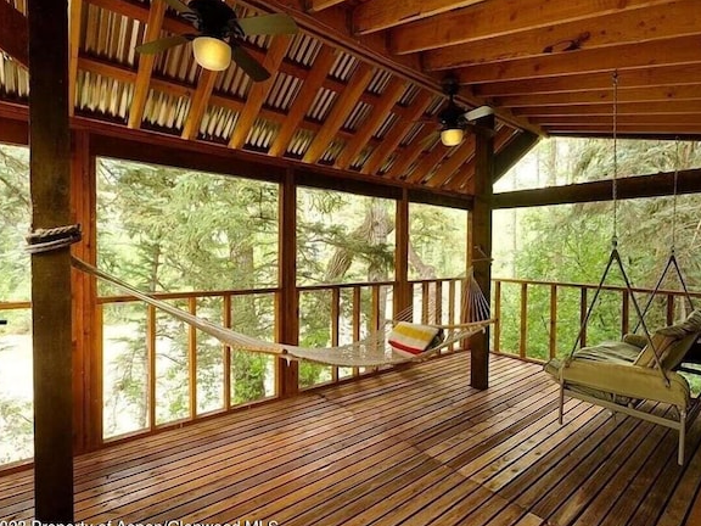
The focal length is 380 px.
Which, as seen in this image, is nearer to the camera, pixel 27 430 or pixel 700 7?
pixel 700 7

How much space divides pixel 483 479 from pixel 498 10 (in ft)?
9.60

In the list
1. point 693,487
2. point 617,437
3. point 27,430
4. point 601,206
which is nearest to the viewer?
point 693,487

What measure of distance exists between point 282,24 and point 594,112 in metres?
3.30

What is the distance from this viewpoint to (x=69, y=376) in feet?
5.07

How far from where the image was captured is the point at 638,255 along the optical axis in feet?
22.5

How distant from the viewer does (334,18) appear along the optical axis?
8.20ft

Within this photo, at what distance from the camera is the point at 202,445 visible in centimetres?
287

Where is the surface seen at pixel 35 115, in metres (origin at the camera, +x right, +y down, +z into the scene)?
(-1.17, -0.55, 1.47)

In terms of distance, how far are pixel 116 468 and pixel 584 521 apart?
2842 mm

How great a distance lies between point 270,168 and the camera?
3.58 metres

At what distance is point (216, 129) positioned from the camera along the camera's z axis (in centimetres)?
323

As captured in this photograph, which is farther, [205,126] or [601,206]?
[601,206]

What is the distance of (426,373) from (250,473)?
2541 mm

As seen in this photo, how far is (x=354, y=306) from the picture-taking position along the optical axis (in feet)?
14.1

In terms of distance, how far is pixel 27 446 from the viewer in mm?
5172

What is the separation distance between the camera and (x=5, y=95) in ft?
7.93

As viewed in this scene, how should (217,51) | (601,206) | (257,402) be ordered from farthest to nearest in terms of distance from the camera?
(601,206)
(257,402)
(217,51)

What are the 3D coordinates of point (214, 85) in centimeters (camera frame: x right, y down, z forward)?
(-104, -137, 298)

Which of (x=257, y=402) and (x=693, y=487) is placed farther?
(x=257, y=402)

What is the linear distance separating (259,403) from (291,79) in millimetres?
2865

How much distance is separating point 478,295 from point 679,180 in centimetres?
212

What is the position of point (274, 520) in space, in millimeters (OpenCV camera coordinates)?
(-400, 1367, 2052)
